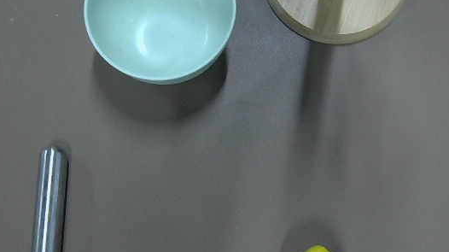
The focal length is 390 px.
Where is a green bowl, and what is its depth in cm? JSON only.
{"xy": [160, 27], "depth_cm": 39.8}
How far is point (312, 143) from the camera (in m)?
0.39
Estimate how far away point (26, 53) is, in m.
0.40
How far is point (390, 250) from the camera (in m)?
0.38
